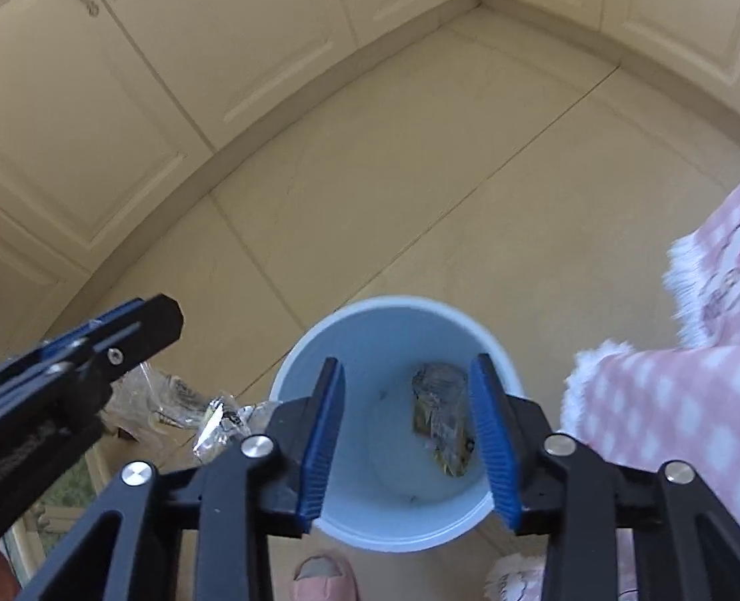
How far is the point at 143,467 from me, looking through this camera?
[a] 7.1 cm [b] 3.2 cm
[a]
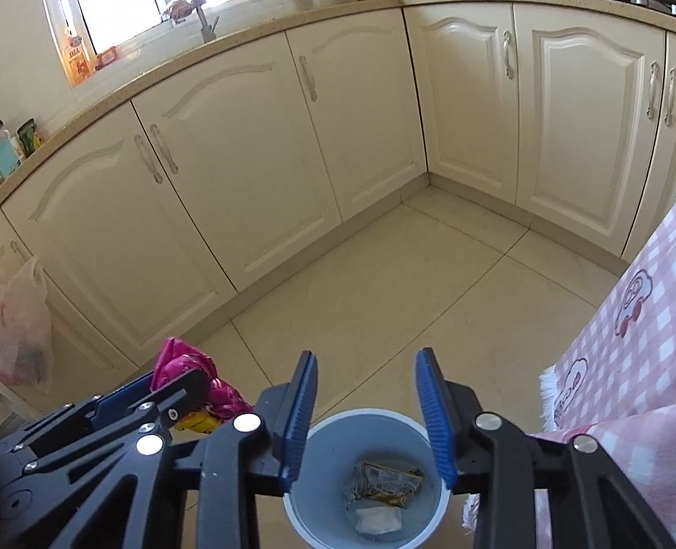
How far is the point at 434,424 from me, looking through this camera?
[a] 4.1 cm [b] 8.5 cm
[b]
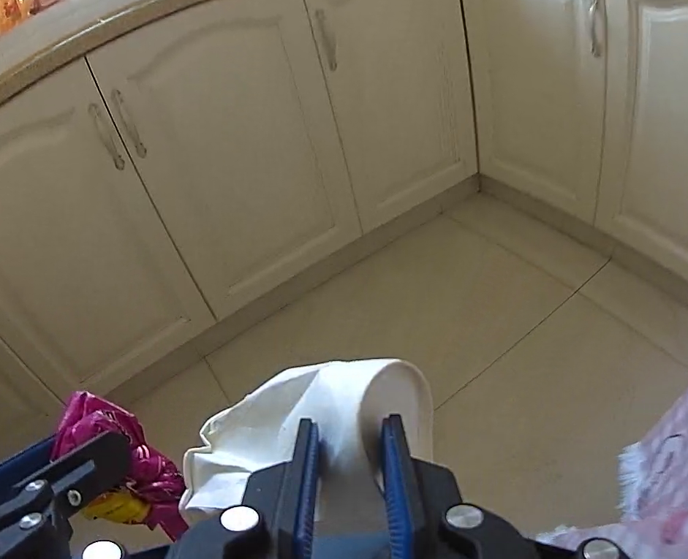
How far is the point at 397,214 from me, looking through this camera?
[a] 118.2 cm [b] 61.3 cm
[a]
